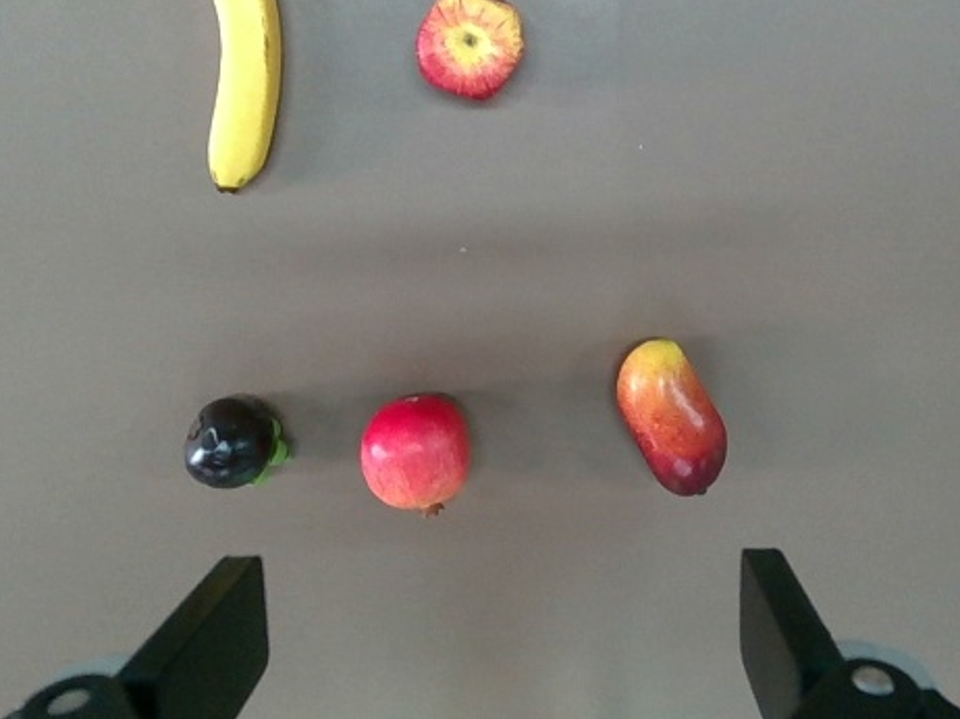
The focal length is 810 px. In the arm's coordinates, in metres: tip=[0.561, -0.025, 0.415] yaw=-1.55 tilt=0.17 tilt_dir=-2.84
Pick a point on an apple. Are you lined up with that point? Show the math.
Apple: pixel (472, 44)
Spot straight below the gripper: (515, 206)
Gap right in the picture ≈ -0.023 m
Gap up in the picture ≈ 0.111 m
Picture right, in the arm's axes = (cos(yaw), sin(yaw)) = (cos(-1.55), sin(-1.55)) = (0.021, -1.000)
Picture up, in the arm's axes = (-sin(yaw), cos(yaw)) = (1.000, 0.021)
Move = gap right · picture right + gap up · picture up = -0.023 · (0.021, -1.000) + 0.111 · (1.000, 0.021) = (0.111, 0.025) m
Goal = tip + move = (0.561, -0.025) + (0.111, 0.025) = (0.672, 0.000) m
Distance to move = √(0.111² + 0.025²) = 0.114 m
Lined up (within 0.02 m)? 0.114 ≥ 0.02, so no
